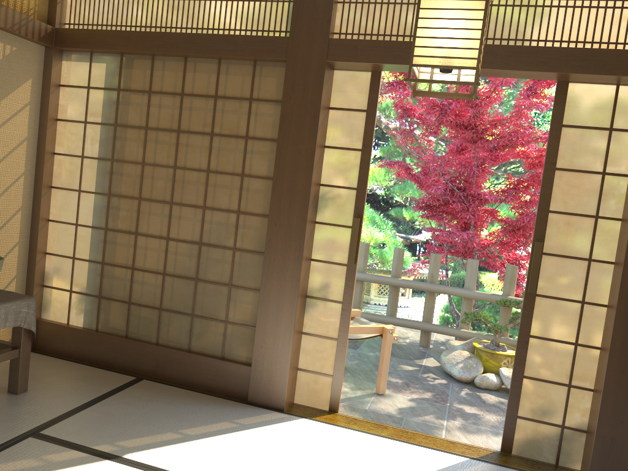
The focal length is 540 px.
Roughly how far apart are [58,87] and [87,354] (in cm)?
197

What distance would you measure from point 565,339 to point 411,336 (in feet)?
12.0

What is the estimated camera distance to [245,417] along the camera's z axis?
3.33 metres

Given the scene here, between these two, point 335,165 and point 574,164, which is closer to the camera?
point 574,164

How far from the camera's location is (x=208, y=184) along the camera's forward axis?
3.69m

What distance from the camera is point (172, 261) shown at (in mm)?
3794

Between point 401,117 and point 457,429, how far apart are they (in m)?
4.19

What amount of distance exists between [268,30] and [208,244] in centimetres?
146

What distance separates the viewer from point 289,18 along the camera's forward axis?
11.4 feet

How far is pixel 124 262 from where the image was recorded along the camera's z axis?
12.8 ft

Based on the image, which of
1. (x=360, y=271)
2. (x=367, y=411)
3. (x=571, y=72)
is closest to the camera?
(x=571, y=72)

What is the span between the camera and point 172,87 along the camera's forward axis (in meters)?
3.74

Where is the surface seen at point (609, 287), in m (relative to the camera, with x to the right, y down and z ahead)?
(1.69, 0.30, 3.12)

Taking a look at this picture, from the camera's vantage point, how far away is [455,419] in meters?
3.99

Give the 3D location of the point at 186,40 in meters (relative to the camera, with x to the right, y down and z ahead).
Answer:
(-0.84, -1.29, 3.60)

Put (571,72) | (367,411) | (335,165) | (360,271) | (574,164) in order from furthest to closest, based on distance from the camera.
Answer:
(360,271), (367,411), (335,165), (574,164), (571,72)

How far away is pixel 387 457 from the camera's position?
9.97 ft

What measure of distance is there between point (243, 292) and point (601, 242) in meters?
2.22

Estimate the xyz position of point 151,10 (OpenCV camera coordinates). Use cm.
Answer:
(-113, -155, 376)

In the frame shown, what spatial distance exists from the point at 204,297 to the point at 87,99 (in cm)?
168

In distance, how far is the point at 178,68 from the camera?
3720 millimetres

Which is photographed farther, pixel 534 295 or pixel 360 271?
pixel 360 271

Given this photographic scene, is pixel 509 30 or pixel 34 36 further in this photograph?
pixel 34 36
